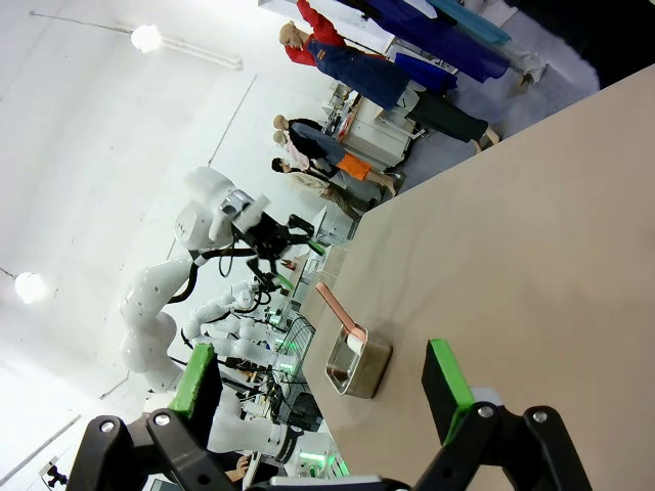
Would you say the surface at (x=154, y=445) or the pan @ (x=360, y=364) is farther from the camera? The pan @ (x=360, y=364)
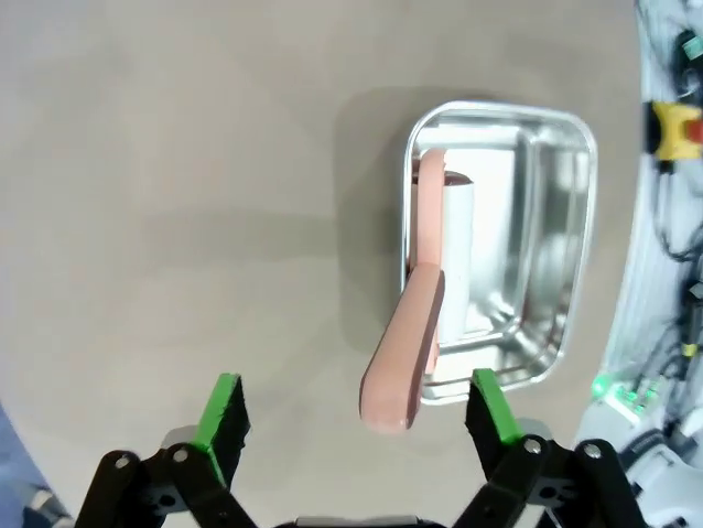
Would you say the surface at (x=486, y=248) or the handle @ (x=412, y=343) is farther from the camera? The surface at (x=486, y=248)
